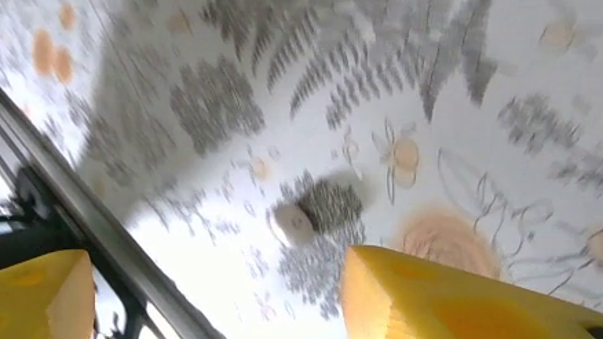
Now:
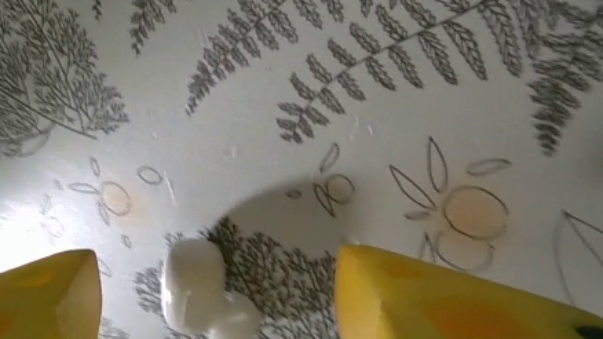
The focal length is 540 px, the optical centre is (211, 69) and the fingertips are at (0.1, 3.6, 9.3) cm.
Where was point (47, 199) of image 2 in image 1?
[227, 173]
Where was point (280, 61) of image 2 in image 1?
[326, 89]
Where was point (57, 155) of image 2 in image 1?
[233, 147]
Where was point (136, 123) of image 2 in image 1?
[269, 126]
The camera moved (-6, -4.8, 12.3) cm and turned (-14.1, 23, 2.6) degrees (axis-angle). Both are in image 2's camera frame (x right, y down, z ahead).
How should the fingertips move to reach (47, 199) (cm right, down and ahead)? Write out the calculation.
Same point in image 1: (227, 173)
Lens distortion: small
With the camera's turn undone = (227, 173) rotated by (14.1, -23, -2.6) degrees = (3, 44)
Parallax in y = 44 − 199 = -155 px
Pixels from centre = 44 − 69 = -25 px
Depth = (focal length × move down − pixels from centre × move ahead) / parallax = (540 × (-4.8) − (-25) × 12.3) / (-155) = (-2592 − (-307.5)) / (-155) = -2284.5 / (-155) = 14.7 cm
Right of the camera = (x − centre x) × depth / focal length = (47 − 211) × 14.7 / 540 = -4.5 cm
Down from the camera = (y − centre y) × depth / focal length = (199 − 69) × 14.7 / 540 = 3.5 cm
Offset = (right, down, depth) − fingertips = (-4.5, 3.5, 14.7) − (0.1, 3.6, 9.3) = (-4.6, -0.1, 5.4) cm
Would closing now pinch that exact spot? no
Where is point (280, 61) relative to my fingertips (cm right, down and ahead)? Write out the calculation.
Same point in image 1: (326, 89)
Lens distortion: small
With the camera's turn undone = (326, 89) rotated by (14.1, -23, -2.6) degrees = (103, -48)
Parallax in x = 103 − 280 = -177 px
Pixels from centre = 103 − 211 = -108 px
Depth = (focal length × move right − pixels from centre × move ahead) / parallax = (540 × (-6) − (-108) × 12.3) / (-177) = (-3240 − (-1328.4)) / (-177) = -1911.6 / (-177) = 10.8 cm
Right of the camera = (x − centre x) × depth / focal length = (280 − 211) × 10.8 / 540 = 1.4 cm
Down from the camera = (y − centre y) × depth / focal length = (61 − 69) × 10.8 / 540 = -0.2 cm
Offset = (right, down, depth) − fingertips = (1.4, -0.2, 10.8) − (0.1, 3.6, 9.3) = (1.3, -3.8, 1.5) cm
Would closing now pinch that exact spot? no
